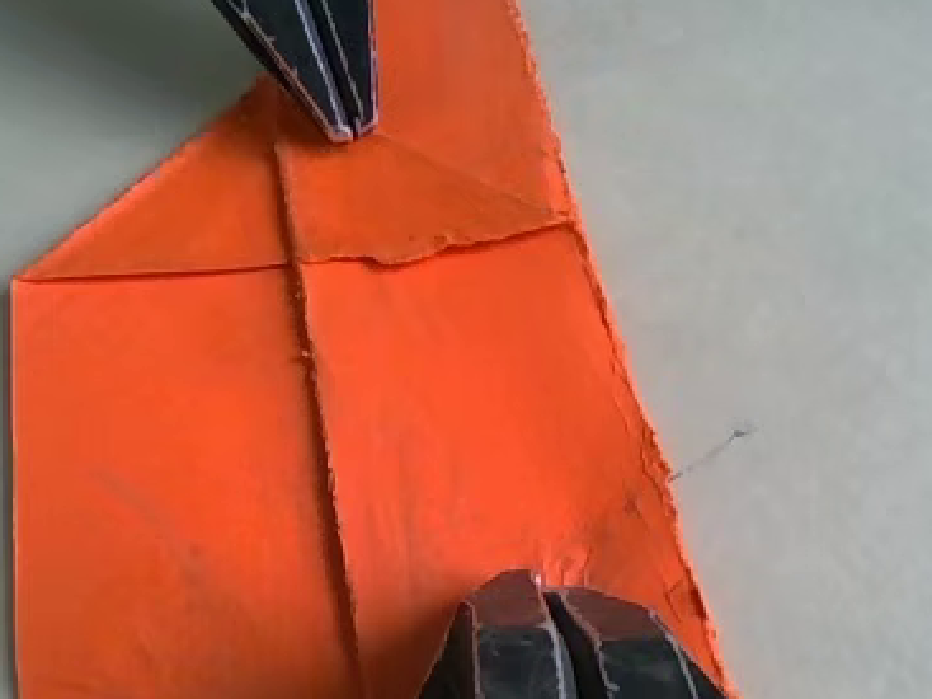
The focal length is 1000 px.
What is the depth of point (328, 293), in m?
0.125
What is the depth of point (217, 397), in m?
0.118
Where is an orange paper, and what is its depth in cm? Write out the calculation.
Position in the image: (323, 395)
Edges: (15, 522), (611, 327)
Size in the image = sqrt((611 - 15)^2 + (522 - 327)^2) = 627 px
Real size: about 7.4 cm
Depth = focal length * real size / size in the image = 1000 * 7.4 / 627 = 11.8 cm
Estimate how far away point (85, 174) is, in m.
0.133
